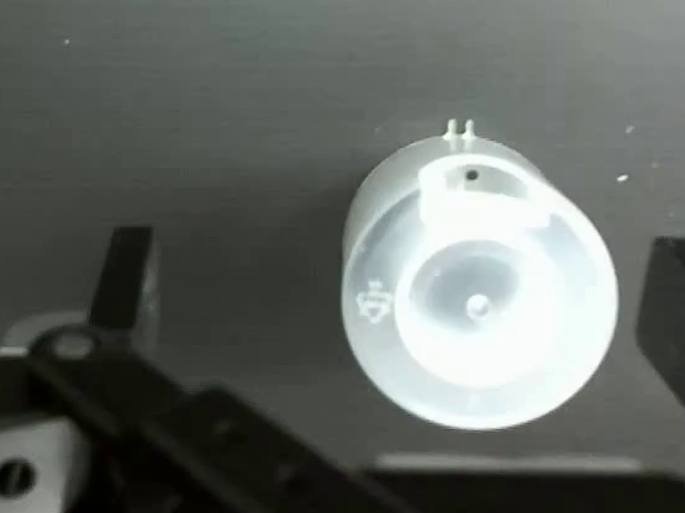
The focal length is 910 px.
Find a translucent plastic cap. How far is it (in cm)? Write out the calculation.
Position in the image: (479, 266)
Edge pixels: (376, 384), (559, 192)
Span in pixels = √((559 − 376)² + (384 − 192)²) = 265 px
Actual span ≈ 5.8 cm
Distance = focal length × actual span / span in pixels = 910 × 5.8 / 265 = 19.9 cm
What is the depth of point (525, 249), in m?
0.19
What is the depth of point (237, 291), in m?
0.26
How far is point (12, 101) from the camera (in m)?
0.26
